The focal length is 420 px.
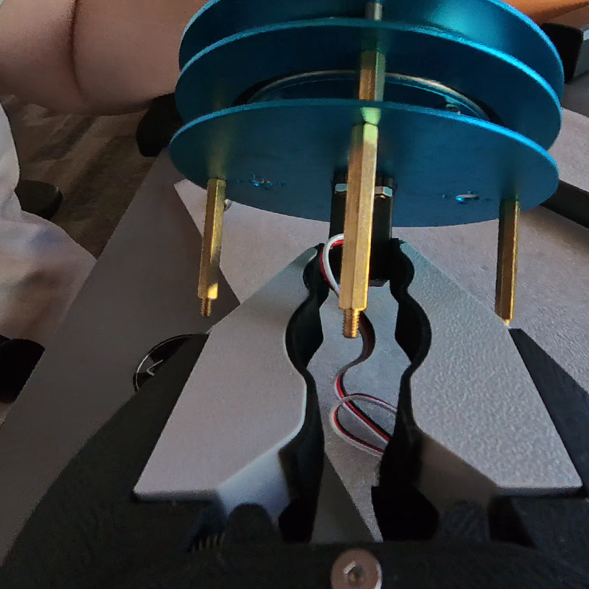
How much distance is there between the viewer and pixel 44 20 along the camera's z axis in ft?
1.11

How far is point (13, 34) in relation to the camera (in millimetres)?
330

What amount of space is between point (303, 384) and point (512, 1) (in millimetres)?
455

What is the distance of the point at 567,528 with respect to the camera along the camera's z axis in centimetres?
5.4

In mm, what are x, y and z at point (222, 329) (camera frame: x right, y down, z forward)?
(-15, 8, 99)

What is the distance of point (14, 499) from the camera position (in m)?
0.16

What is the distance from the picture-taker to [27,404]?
19.3 centimetres

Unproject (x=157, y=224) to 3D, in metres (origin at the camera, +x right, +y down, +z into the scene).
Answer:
(-0.079, -0.043, 0.272)

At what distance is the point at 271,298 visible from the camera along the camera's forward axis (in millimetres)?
107

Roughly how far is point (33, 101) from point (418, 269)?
39.4cm

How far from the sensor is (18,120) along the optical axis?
2475mm

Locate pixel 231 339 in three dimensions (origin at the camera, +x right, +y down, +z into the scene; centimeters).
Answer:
(-1.2, 1.0, 9.6)

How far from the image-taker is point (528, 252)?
19.5cm

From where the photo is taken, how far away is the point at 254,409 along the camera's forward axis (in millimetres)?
79
